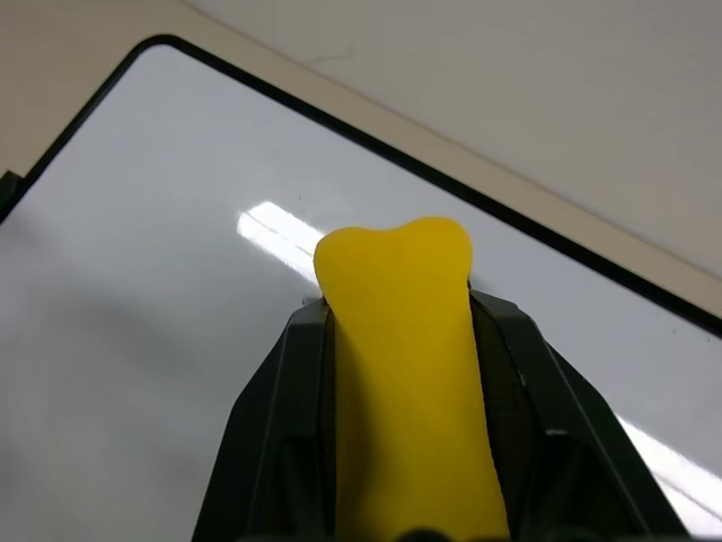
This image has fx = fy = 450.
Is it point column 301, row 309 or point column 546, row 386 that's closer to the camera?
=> Point column 546, row 386
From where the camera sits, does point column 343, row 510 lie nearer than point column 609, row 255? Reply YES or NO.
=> YES
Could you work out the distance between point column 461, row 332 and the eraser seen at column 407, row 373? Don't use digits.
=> Fourteen millimetres
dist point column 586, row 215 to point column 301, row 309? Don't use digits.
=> Ninety millimetres
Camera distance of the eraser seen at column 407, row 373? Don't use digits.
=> Eighty-five millimetres
